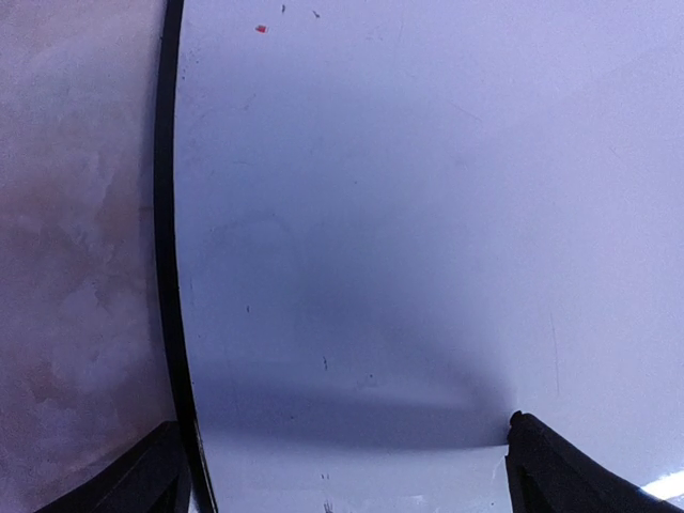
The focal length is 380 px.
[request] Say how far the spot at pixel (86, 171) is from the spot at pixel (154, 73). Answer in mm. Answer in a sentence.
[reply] The spot at pixel (154, 73) lies at a distance from the spot at pixel (86, 171) of about 37 mm.
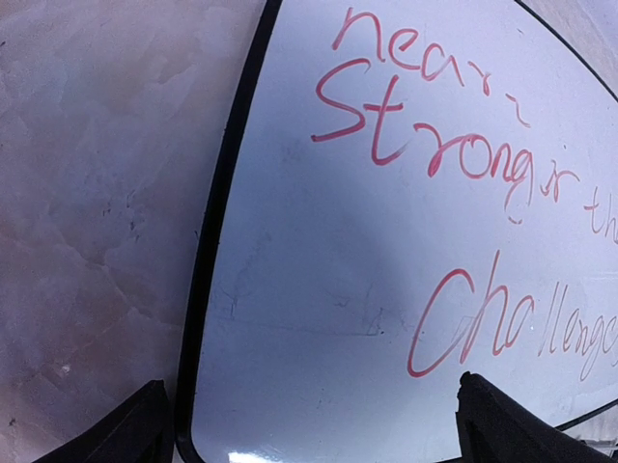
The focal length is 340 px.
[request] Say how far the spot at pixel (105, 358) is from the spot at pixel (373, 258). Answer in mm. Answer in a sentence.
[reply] The spot at pixel (373, 258) lies at a distance from the spot at pixel (105, 358) of about 97 mm.
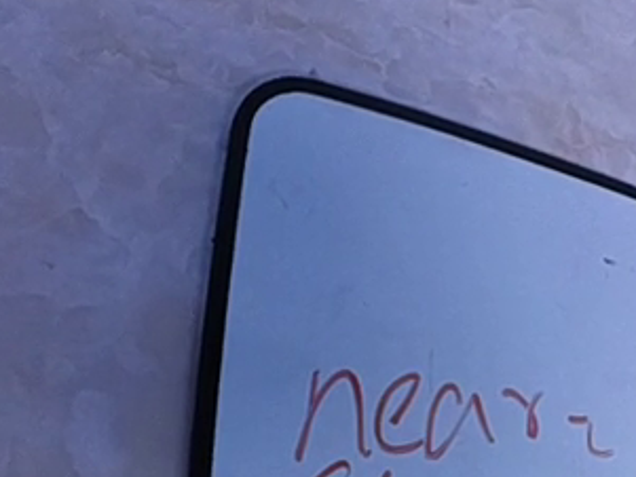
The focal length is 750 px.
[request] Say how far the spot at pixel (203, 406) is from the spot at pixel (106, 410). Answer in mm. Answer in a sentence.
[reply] The spot at pixel (106, 410) lies at a distance from the spot at pixel (203, 406) of about 28 mm.
